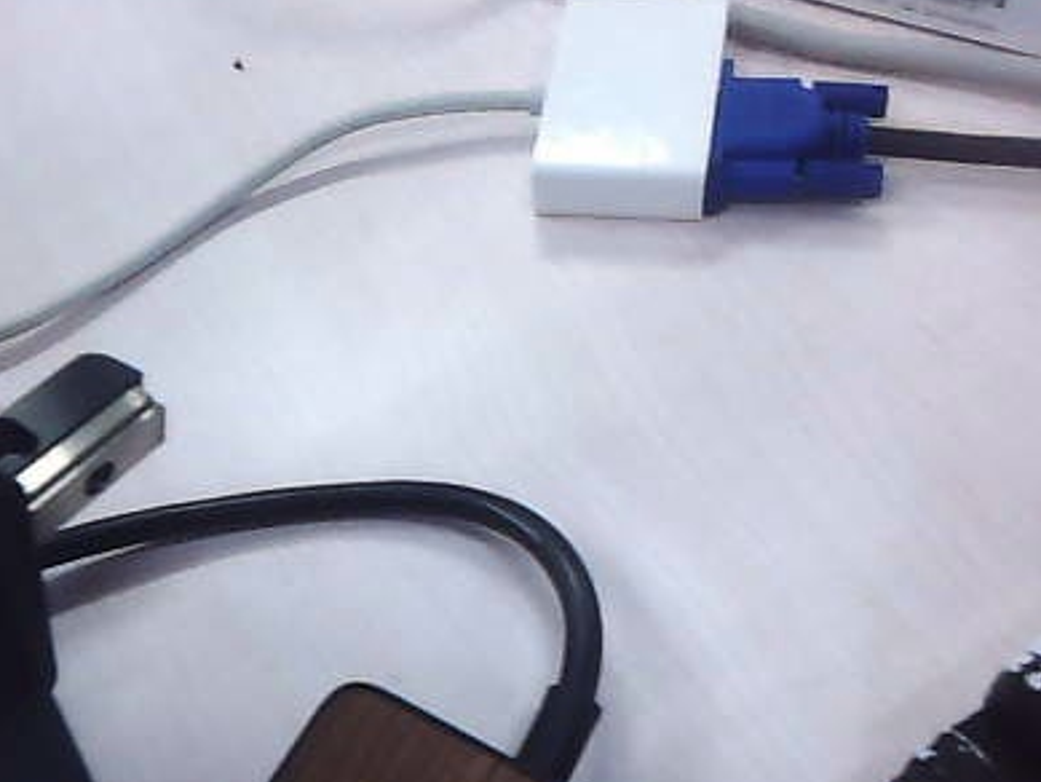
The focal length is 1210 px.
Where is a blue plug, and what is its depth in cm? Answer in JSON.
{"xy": [790, 143], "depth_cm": 27.2}
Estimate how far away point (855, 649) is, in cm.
23.2
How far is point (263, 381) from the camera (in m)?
0.28
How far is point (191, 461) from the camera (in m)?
0.28
